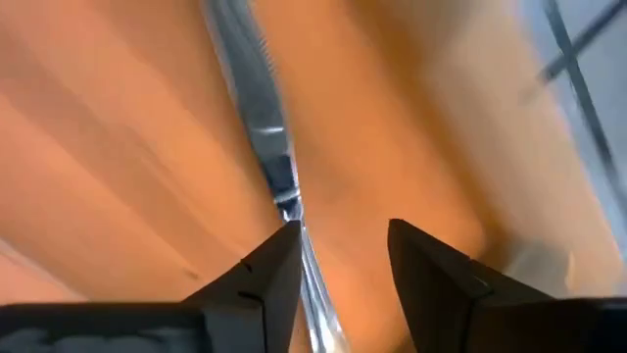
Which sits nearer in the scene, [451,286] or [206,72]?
[451,286]

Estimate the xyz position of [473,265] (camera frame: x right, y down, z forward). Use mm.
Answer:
(35, 20, 72)

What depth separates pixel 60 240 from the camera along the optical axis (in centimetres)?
12.5

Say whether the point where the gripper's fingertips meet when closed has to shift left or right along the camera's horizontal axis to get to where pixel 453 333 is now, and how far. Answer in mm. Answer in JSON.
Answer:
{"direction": "right", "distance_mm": 17}

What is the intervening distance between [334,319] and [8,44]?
182 millimetres

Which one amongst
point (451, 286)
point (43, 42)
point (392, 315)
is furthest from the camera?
point (392, 315)

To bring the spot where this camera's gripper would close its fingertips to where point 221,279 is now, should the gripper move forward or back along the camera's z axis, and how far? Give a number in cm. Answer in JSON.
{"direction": "back", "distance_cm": 4.4}

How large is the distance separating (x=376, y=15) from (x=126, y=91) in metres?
0.11

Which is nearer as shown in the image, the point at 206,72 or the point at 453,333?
the point at 453,333

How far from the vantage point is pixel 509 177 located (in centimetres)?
19.5

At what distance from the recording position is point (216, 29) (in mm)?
131

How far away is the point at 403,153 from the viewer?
0.17 metres

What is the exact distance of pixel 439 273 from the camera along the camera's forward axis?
0.07 metres

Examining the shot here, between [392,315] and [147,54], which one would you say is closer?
[147,54]

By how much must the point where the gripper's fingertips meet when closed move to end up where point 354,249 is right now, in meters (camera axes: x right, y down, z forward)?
(0.008, 0.020, 0.061)

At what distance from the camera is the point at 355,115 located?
0.526 ft

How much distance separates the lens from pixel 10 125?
11.5 centimetres

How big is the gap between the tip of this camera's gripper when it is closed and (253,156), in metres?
0.06

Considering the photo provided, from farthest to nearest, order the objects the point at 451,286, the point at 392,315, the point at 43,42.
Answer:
1. the point at 392,315
2. the point at 43,42
3. the point at 451,286

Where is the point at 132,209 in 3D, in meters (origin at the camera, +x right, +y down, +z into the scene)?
(-0.078, 0.014, 0.132)

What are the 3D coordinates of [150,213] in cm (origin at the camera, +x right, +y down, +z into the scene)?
(-7.2, 1.5, 13.4)

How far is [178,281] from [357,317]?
0.10 m

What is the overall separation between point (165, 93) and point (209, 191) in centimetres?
4.5

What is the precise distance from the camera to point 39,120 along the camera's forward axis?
0.12m

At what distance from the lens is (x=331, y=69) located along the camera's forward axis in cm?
15.3

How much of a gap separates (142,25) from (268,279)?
118 millimetres

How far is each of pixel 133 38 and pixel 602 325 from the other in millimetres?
155
